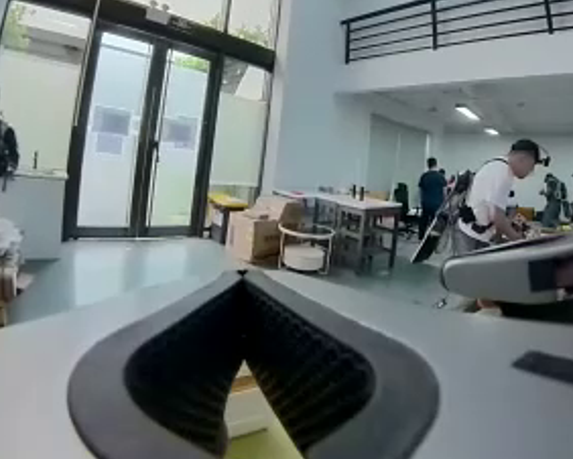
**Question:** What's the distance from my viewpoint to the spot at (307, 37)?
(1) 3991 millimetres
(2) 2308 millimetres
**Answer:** (1) 3991 millimetres

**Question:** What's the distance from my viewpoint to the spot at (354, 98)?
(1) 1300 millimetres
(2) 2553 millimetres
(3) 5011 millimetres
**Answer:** (3) 5011 millimetres

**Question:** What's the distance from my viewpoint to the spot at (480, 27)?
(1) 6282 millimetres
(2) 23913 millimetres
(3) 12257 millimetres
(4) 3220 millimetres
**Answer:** (4) 3220 millimetres

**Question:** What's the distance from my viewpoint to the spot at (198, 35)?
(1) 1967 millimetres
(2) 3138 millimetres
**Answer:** (2) 3138 millimetres

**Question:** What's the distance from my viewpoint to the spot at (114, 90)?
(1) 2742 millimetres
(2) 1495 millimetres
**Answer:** (1) 2742 millimetres

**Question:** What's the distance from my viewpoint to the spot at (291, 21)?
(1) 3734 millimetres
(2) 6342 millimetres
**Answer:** (1) 3734 millimetres

